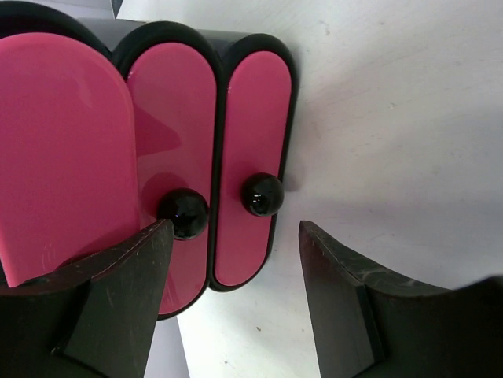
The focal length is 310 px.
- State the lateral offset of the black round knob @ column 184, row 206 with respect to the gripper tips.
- About 0.03 m to the left.
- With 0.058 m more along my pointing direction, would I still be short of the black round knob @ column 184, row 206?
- No.
